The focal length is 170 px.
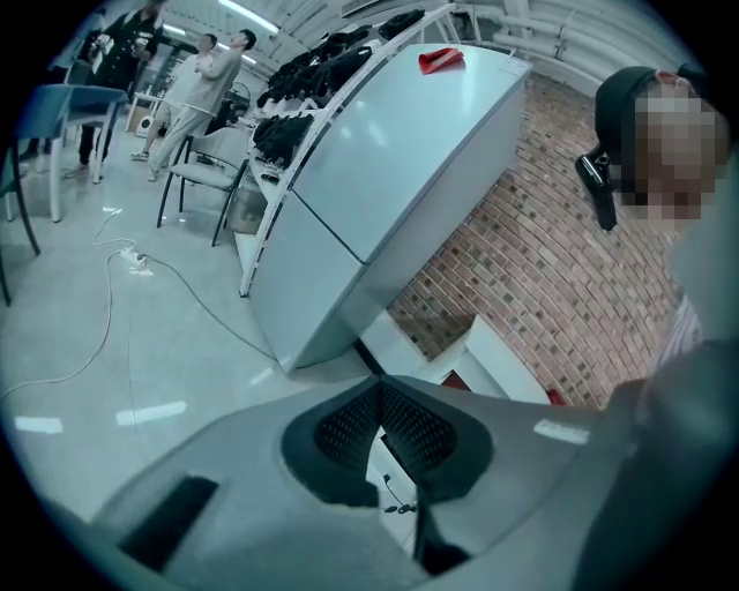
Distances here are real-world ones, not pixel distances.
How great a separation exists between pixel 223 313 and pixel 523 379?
1.385m

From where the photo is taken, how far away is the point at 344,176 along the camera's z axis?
1.601 feet

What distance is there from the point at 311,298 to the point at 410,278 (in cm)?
54.9

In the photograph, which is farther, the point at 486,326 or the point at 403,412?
the point at 486,326

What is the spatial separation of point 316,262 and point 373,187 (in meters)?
0.293

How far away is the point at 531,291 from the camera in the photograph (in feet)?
2.236

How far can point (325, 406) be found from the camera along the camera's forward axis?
7.0 centimetres

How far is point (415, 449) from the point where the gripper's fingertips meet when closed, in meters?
0.051

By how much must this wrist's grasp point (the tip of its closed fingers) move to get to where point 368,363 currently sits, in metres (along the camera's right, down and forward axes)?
(-0.045, 0.435, 1.015)

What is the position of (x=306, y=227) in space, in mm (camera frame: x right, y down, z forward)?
(-242, -226, 577)

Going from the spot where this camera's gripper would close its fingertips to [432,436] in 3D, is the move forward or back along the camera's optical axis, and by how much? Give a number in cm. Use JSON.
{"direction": "back", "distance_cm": 4.8}

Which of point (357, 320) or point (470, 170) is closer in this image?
point (470, 170)

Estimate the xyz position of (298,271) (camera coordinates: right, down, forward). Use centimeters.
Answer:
(-28.1, -7.2, 61.1)

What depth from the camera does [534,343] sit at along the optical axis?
667 mm

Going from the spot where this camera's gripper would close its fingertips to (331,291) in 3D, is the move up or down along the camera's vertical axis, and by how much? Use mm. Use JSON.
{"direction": "up", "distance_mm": 52}

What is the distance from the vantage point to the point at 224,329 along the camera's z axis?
0.692 m

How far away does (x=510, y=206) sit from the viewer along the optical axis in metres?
0.718

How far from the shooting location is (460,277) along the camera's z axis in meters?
0.878

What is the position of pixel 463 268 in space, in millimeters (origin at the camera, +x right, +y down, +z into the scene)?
(476, -122, 868)

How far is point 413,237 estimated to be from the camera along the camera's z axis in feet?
1.849

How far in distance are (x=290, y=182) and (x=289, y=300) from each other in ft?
1.672

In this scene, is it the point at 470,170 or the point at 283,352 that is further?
the point at 283,352

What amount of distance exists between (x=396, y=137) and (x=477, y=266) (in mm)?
712

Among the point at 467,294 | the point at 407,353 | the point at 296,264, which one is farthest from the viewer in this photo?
the point at 407,353

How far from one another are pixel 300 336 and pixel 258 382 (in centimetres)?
32.4

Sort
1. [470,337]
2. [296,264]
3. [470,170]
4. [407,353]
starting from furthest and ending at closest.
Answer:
[407,353] → [296,264] → [470,170] → [470,337]

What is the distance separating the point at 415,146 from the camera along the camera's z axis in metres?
0.372
